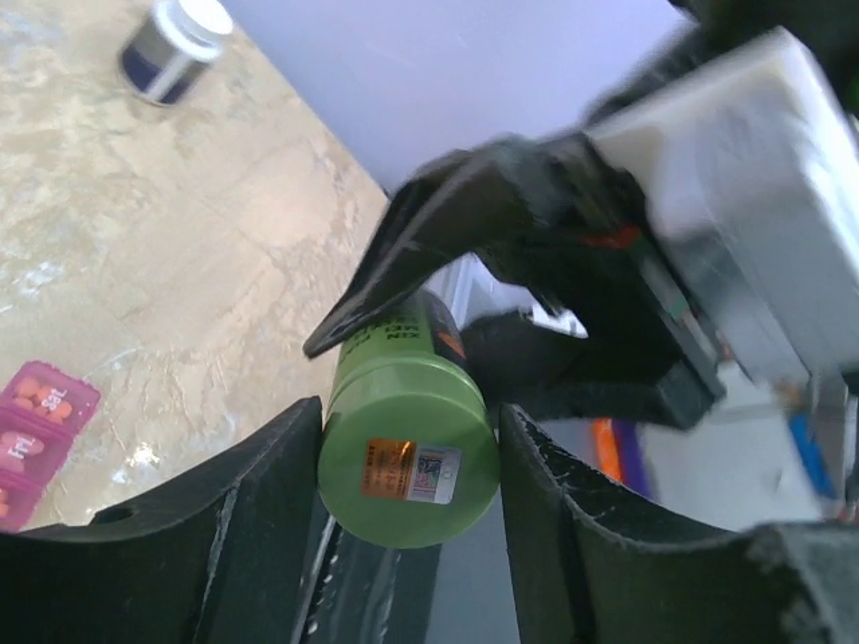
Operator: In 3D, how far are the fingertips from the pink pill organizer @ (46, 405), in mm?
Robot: 228
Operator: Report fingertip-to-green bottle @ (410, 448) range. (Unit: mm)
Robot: 15
